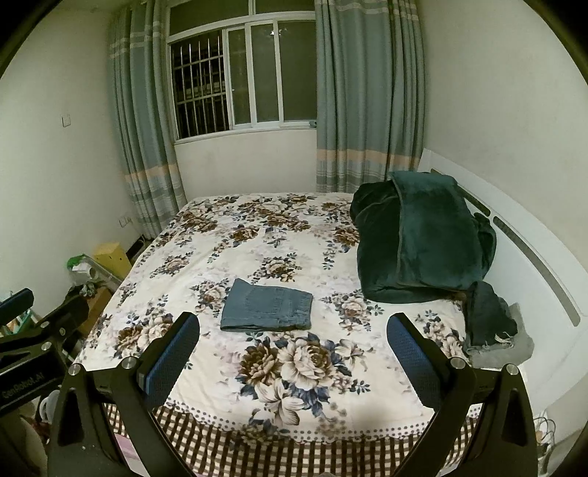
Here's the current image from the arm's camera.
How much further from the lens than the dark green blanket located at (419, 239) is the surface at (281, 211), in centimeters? 75 cm
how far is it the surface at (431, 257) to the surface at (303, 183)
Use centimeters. 150 cm
